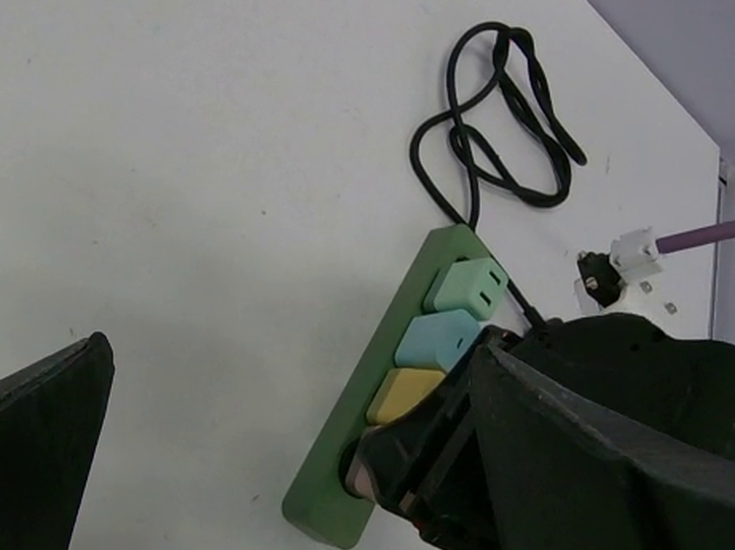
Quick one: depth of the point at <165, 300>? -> approximately 0.355 metres
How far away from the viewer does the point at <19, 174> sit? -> approximately 0.313 metres
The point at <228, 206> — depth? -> approximately 0.389 metres
